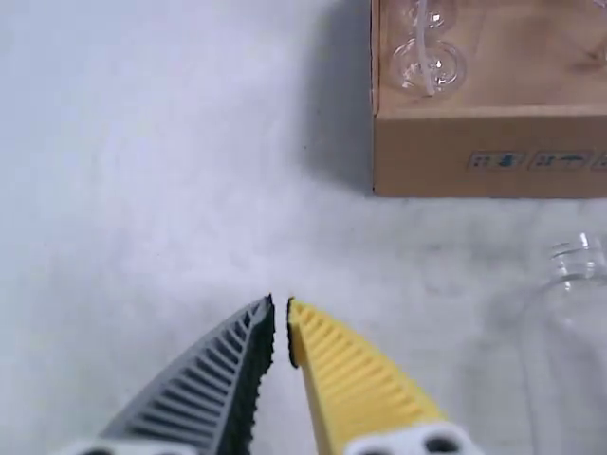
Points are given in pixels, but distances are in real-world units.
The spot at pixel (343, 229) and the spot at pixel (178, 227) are 8.0 cm apart.
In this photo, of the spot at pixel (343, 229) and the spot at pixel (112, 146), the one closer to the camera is the spot at pixel (343, 229).
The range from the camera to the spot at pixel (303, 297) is 18.4 cm.
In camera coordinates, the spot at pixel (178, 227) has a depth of 20.8 cm.
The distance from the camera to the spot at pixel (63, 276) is 20.1 cm.
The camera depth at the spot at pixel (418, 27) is 23.0 cm.
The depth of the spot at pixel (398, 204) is 20.1 cm.
